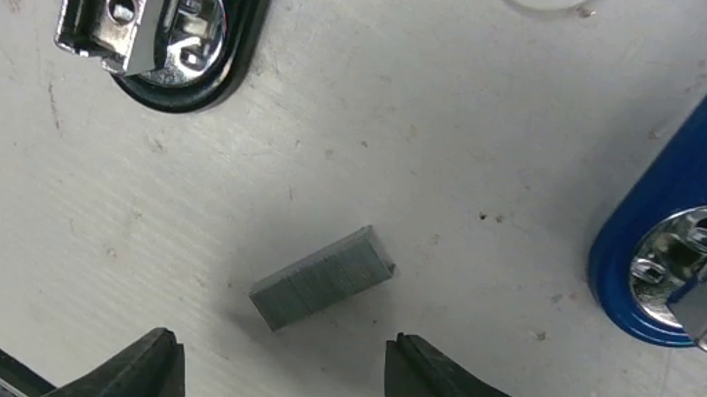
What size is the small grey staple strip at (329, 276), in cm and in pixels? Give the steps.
Actual size ~ 3.6 cm
Edge pixels: (260, 312), (380, 251)
Size in pixels = sqrt((380 - 260)**2 + (312 - 251)**2) = 135 px
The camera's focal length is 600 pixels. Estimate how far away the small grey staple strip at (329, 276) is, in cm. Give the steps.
Distance from the camera = focal length * actual size / size in pixels = 600 * 3.6 / 135 = 16.0 cm
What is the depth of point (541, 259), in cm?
14.1
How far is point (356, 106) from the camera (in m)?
0.137
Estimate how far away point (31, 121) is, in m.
0.160
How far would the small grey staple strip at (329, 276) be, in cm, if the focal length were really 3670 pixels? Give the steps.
Distance from the camera = focal length * actual size / size in pixels = 3670 * 3.6 / 135 = 97.9 cm
